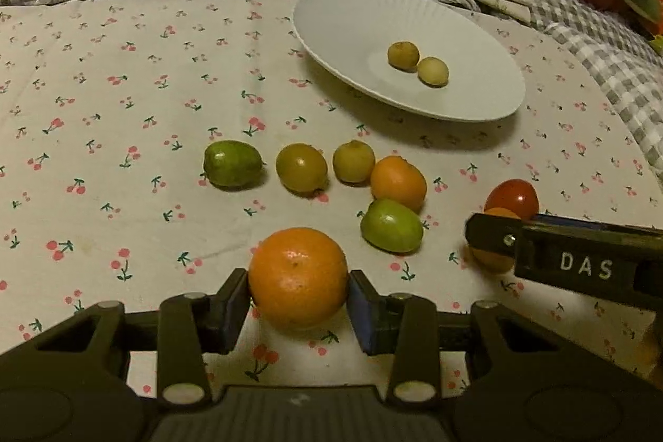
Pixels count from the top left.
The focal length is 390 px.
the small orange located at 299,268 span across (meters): 0.036
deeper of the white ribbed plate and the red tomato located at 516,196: white ribbed plate
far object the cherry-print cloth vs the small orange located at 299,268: cherry-print cloth
